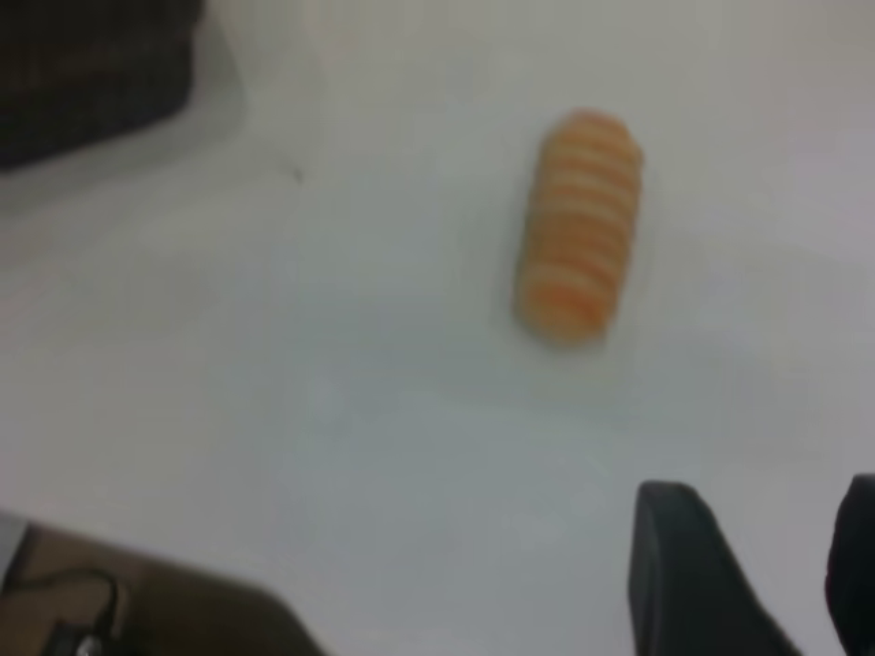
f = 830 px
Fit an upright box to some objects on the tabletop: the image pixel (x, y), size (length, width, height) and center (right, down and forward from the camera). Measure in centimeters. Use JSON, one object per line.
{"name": "orange striped roll", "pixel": [587, 190], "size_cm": [14.6, 6.0, 4.0], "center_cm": [8.2, -5.7, 48.5]}

